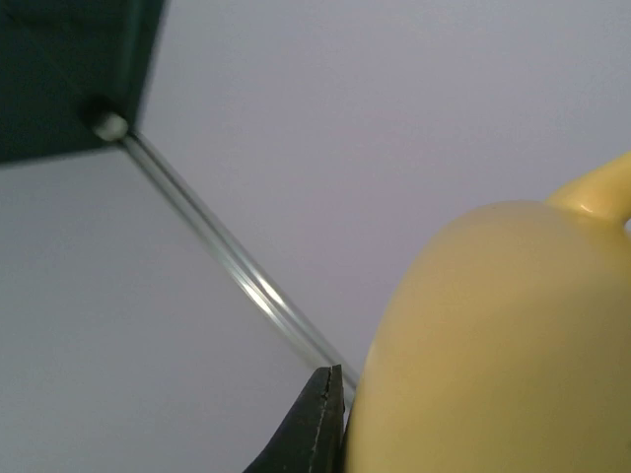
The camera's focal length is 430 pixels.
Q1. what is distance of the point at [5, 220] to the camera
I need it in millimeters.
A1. 552 mm.

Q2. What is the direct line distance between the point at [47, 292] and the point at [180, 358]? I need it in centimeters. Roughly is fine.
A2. 17 cm.

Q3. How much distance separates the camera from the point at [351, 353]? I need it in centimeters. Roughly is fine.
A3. 56 cm.

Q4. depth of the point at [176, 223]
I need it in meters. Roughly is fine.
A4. 0.65 m.

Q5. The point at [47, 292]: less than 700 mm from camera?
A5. Yes.

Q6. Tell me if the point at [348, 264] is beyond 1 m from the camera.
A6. No.

